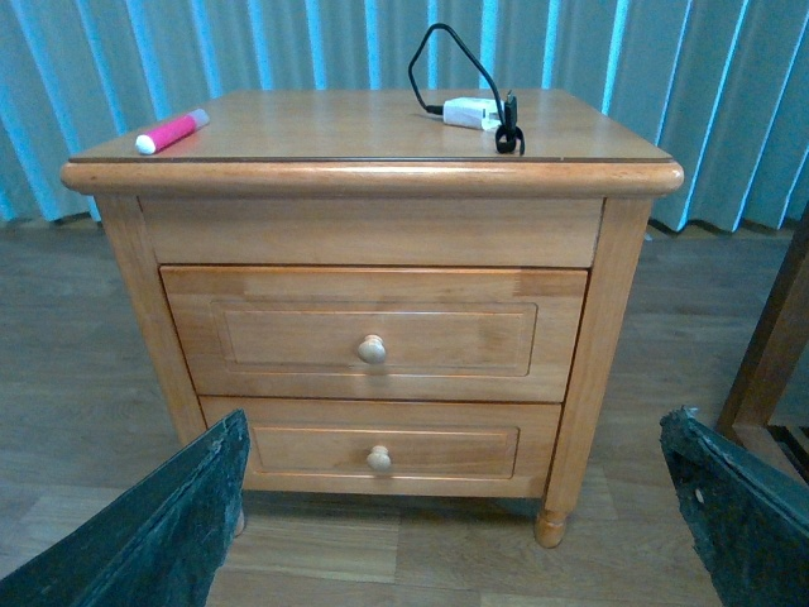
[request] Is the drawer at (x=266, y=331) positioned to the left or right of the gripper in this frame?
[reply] left
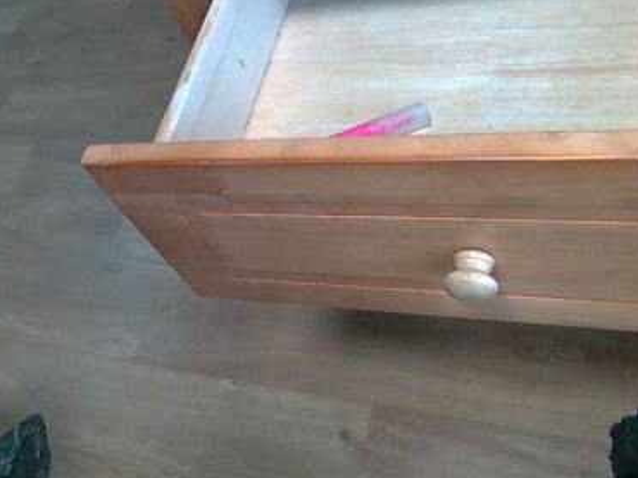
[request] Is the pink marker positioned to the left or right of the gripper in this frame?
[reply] right
